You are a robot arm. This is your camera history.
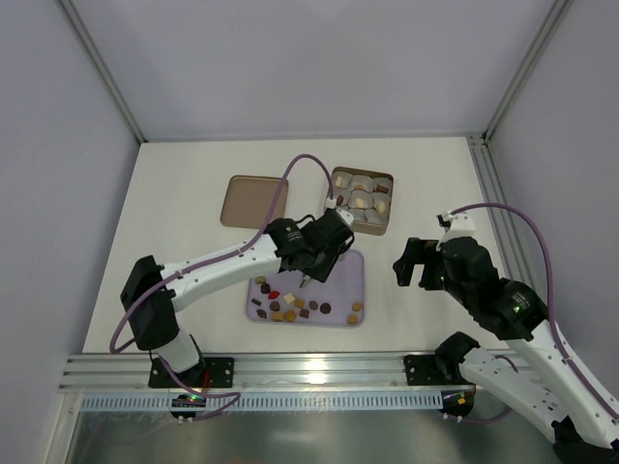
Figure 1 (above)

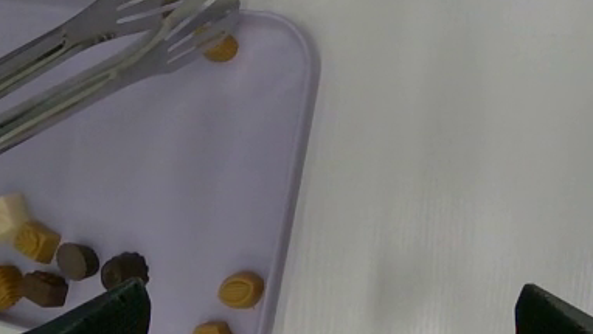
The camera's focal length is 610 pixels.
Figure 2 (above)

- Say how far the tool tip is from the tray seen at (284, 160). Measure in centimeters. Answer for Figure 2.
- 21.9 cm
